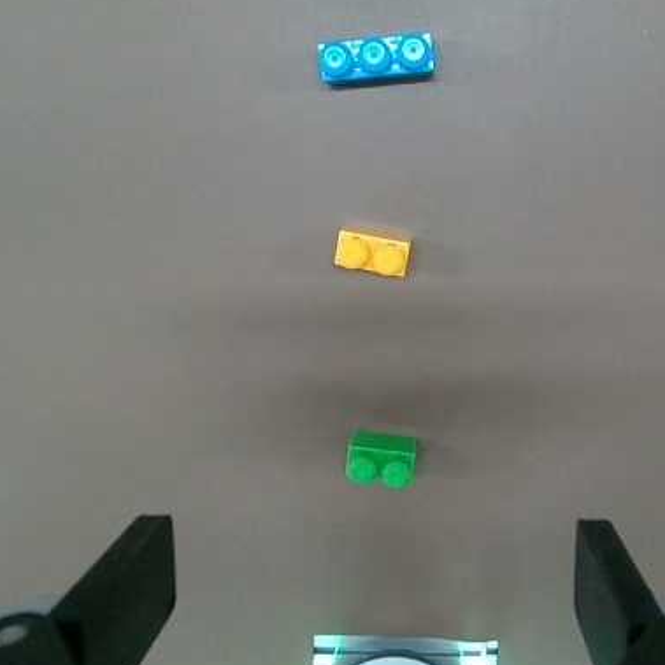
(1) If the photo is trimmed a little at a time from the top, which of the blue brick at (378, 57) or the green brick at (383, 455) gets cut off first?
Solution: the blue brick
(2) Tearing strips off a print of this image starting at its top, which of the green brick at (383, 455) or the blue brick at (378, 57) is torn away first?
Solution: the blue brick
